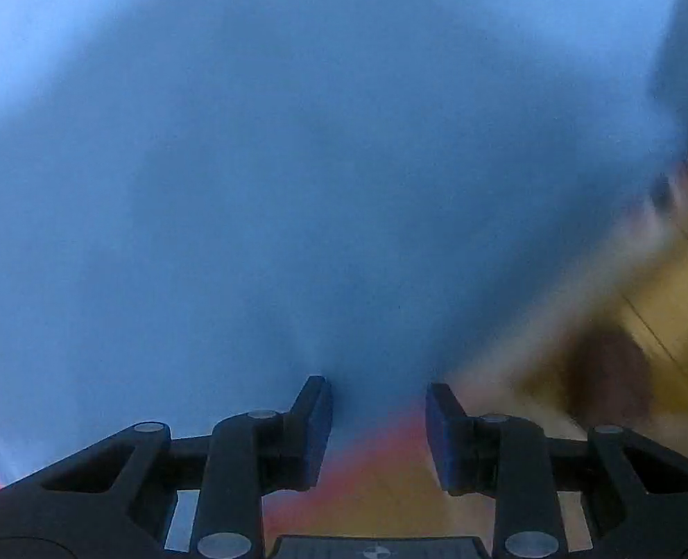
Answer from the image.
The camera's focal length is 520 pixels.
Which is at less depth: the spot at (668, 461) or the spot at (73, 32)? Answer: spot at (668, 461)
What's the z-distance of the spot at (413, 102) from the camera? I need it in m. Answer: 0.152
i need the depth for the spot at (350, 64)
I need it in m. Answer: 0.156
Depth to the spot at (150, 315), please. I need it in m. Answer: 0.160
Tell me the distance from the camera to the spot at (534, 173). I need it in m. Answer: 0.143
How far is the spot at (425, 86) from where the picture was taken? I need it in m. Answer: 0.151
Kindly provide the distance between the spot at (150, 315) and the spot at (350, 64). I need it in m. Answer: 0.105
